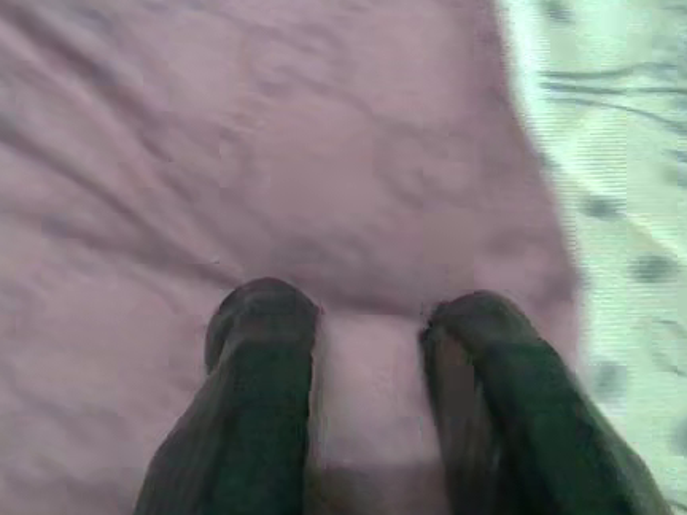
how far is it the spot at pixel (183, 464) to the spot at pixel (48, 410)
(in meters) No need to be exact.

About 0.04 m, straight-line.

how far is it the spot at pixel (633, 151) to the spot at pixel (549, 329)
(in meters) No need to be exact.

About 0.04 m, straight-line.

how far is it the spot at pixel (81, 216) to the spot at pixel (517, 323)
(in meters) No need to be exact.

About 0.07 m, straight-line.

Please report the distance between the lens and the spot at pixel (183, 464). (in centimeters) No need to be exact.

6 cm from the camera.

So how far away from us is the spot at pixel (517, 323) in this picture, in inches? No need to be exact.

The depth is 3 in.

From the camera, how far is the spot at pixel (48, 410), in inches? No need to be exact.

4 in from the camera.

